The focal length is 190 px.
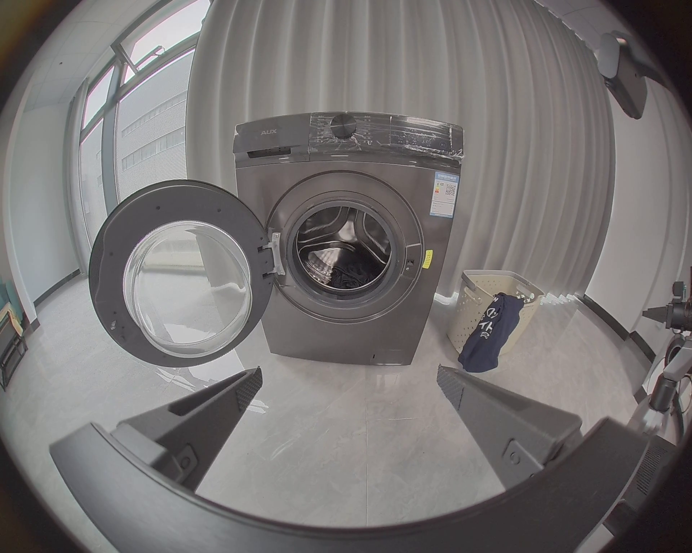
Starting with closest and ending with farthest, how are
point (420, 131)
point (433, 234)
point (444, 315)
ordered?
point (420, 131), point (433, 234), point (444, 315)

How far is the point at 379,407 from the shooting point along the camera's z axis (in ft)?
1.84

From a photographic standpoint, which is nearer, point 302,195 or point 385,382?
point 302,195

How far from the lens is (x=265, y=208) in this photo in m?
0.47

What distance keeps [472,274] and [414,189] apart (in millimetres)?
580

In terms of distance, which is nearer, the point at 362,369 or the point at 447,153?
the point at 447,153

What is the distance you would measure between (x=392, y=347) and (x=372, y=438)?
1.057 ft

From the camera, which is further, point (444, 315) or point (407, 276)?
point (444, 315)

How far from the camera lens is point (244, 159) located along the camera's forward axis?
406 mm

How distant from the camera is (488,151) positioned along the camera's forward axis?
0.75 metres

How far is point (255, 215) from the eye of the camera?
43.2cm

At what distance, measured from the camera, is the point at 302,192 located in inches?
17.65

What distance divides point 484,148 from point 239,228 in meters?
1.19

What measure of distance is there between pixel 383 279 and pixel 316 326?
0.28m

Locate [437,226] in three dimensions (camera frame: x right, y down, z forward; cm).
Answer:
(23.9, -12.8, 45.3)

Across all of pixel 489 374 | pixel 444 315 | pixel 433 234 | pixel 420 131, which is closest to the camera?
pixel 420 131

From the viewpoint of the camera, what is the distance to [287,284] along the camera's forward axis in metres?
0.58

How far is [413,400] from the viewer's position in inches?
22.84

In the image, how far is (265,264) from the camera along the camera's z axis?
0.48 meters

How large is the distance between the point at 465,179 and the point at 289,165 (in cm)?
96.5

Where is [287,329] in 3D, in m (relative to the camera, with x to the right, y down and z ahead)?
(-0.215, 0.199, 0.655)

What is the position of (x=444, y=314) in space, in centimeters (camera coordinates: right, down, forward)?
(59.3, 23.5, 103.4)

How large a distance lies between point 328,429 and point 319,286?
476 mm
